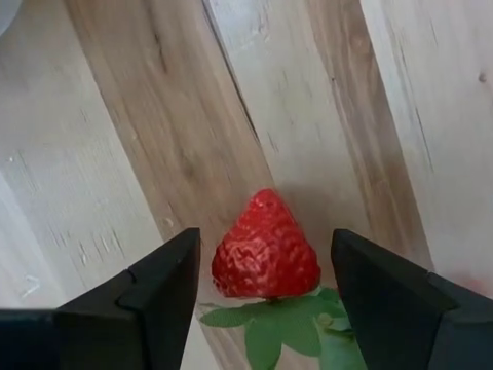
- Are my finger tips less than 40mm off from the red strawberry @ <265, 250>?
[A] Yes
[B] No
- A
